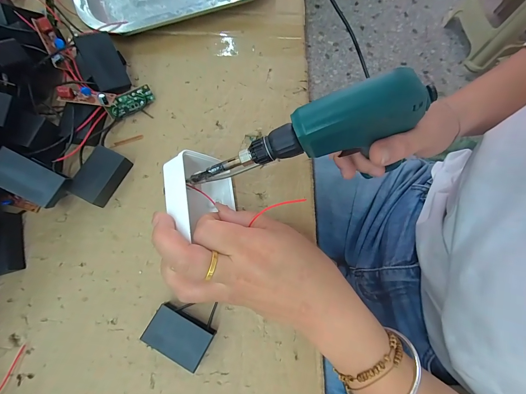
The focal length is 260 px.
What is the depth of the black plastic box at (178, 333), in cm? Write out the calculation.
Opposite edges: (215, 303), (178, 365)
Physical span ≈ 5.6 cm
Span in pixels = sqrt((215 - 178)^2 + (365 - 303)^2) = 72 px
Distance = focal length * physical span / span in pixels = 260 * 5.6 / 72 = 20.2 cm
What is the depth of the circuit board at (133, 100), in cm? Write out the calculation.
Opposite edges: (108, 113), (152, 93)
Physical span ≈ 4.6 cm
Span in pixels = sqrt((152 - 108)^2 + (113 - 93)^2) = 48 px
Distance = focal length * physical span / span in pixels = 260 * 4.6 / 48 = 24.9 cm
